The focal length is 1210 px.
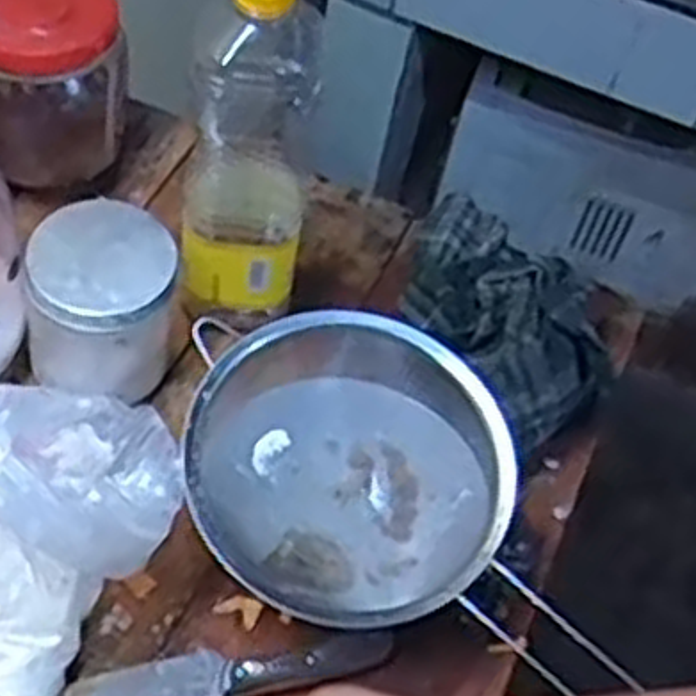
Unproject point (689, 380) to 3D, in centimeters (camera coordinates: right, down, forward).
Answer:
(50.6, 4.3, 190.0)

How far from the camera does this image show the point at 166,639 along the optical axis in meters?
0.67

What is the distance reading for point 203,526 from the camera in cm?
63.8

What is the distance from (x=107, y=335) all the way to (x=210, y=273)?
90 millimetres

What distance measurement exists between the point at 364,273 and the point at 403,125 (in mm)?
926

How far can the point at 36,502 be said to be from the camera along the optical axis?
52.8 centimetres

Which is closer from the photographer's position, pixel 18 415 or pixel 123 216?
pixel 18 415

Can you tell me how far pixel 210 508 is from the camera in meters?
0.65

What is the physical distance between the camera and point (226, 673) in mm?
648

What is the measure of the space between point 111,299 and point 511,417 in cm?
24.4

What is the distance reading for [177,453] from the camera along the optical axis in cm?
65.7

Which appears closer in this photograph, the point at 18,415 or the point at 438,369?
the point at 18,415

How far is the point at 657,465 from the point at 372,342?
111.6 cm

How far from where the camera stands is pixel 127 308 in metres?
0.68

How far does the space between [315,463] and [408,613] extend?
5.04 inches

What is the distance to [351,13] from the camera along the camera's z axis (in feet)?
5.24

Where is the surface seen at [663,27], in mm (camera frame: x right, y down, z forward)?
(375, -386, 1475)

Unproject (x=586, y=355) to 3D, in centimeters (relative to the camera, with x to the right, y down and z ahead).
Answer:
(14.6, 0.3, 78.1)

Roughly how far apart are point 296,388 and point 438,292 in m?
0.15

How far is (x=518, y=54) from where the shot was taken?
1569mm
